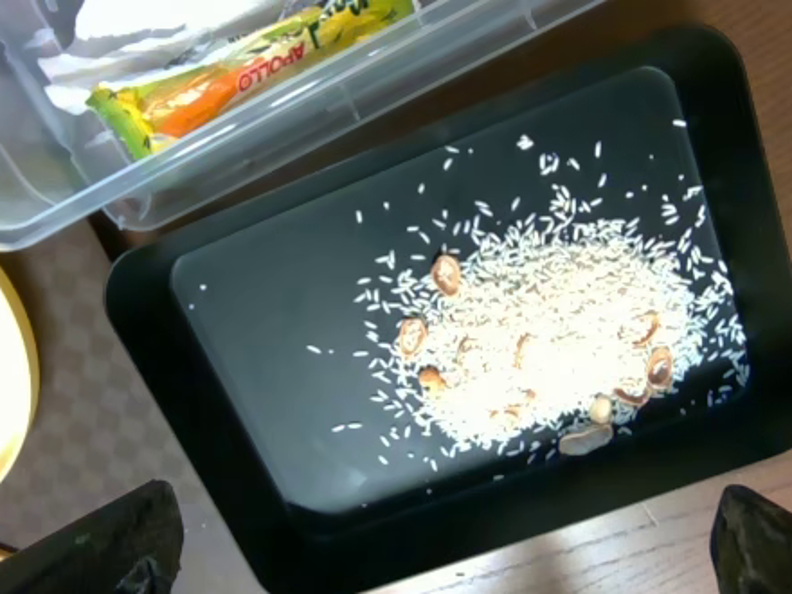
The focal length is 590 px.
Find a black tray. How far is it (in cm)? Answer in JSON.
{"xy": [225, 296], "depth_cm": 28.0}
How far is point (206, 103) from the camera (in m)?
0.24
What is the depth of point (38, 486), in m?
0.31
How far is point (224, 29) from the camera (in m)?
0.23
